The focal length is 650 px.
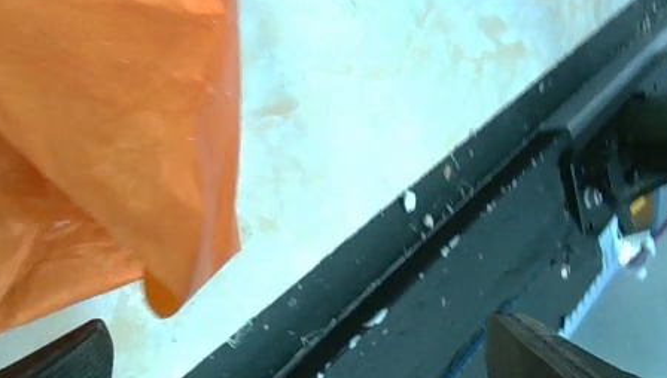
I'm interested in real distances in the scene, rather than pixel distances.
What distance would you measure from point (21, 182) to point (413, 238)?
0.654 ft

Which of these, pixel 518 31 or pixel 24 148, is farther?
pixel 518 31

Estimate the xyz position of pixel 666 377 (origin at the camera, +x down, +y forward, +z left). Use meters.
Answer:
(0.174, 0.588, -0.306)

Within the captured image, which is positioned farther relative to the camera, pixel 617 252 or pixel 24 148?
pixel 617 252

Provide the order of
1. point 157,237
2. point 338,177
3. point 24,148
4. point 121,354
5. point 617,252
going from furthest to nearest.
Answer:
point 617,252, point 338,177, point 121,354, point 157,237, point 24,148

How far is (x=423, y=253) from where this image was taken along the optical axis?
0.325 metres

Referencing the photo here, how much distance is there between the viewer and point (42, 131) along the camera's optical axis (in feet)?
0.469

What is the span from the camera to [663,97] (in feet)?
1.487

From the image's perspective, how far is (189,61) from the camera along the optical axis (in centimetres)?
17.2

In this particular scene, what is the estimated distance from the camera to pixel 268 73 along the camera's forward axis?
245 millimetres

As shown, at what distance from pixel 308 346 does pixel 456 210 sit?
122 mm

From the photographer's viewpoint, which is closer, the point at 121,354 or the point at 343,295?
the point at 121,354

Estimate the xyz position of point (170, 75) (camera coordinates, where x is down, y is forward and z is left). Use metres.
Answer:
(-0.029, 0.166, 0.042)

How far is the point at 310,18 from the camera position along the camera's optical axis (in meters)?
0.260

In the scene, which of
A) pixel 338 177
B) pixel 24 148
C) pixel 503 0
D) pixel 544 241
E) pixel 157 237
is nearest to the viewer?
pixel 24 148

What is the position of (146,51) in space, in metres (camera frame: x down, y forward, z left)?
(-0.034, 0.162, 0.047)

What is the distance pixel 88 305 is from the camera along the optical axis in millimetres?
194

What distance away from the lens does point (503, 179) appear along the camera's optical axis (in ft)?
1.235

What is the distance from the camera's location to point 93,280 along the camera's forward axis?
0.187 meters

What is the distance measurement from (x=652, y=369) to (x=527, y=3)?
0.360 metres

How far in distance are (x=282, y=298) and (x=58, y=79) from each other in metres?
0.138

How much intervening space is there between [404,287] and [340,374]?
2.18 inches

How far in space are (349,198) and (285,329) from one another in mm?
63
